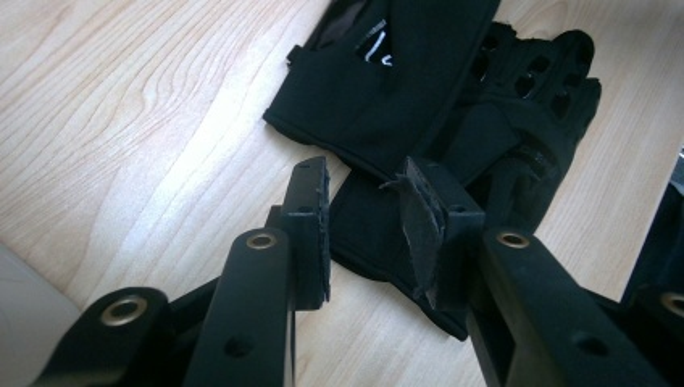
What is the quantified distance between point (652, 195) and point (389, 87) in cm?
18.1

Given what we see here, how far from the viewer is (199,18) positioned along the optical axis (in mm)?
214

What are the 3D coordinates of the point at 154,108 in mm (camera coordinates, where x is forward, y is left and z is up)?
(193, 104, 47)

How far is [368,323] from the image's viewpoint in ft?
0.571

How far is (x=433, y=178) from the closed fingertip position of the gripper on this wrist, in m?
0.023

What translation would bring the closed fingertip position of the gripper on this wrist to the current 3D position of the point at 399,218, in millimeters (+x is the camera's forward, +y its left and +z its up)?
(66, -19, -11)

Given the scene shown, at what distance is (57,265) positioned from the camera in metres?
0.164

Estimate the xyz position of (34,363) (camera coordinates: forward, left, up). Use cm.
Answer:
(11.7, 10.3, -5.7)

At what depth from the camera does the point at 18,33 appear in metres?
0.197

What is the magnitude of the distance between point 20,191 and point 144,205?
5.9cm

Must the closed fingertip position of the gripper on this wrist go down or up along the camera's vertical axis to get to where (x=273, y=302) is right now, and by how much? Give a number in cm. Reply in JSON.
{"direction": "down", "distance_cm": 1.6}

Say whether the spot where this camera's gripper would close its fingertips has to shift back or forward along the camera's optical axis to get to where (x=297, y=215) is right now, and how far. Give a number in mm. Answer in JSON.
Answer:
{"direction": "back", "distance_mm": 31}

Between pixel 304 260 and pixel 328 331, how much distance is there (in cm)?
10.0

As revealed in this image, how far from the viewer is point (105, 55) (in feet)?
0.654

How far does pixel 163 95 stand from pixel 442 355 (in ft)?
0.670

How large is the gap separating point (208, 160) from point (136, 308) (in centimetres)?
13.8

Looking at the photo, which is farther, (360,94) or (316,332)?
(360,94)

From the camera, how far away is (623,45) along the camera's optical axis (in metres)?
0.254

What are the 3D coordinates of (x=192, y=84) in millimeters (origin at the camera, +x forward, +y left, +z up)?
(201, 86, 63)

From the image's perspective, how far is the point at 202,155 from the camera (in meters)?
0.189

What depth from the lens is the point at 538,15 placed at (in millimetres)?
253

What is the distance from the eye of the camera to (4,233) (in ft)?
0.542

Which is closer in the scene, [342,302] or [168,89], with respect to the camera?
[342,302]

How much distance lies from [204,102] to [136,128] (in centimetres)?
3.8
